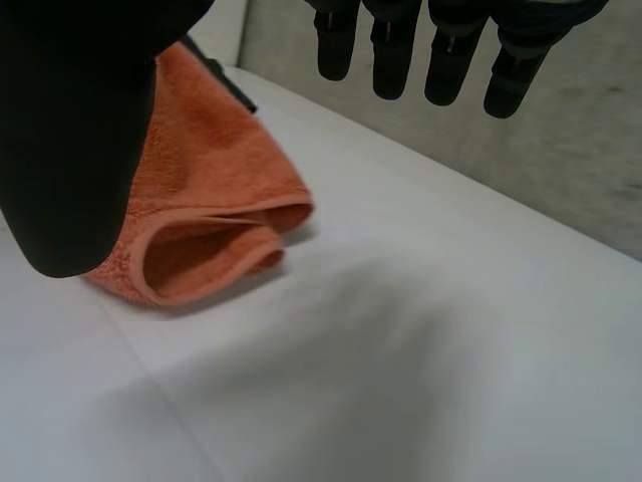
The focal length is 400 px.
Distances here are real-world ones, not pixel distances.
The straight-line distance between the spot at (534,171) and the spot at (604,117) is 98 millimeters.
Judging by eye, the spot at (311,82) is 774 millimeters from the camera.
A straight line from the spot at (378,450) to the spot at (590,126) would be 513 millimeters long.
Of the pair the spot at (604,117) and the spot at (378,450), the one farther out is the spot at (604,117).
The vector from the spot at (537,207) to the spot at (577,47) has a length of 202 millimeters.
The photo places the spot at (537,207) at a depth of 543 millimeters.
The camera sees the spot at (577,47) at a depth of 482 millimeters.
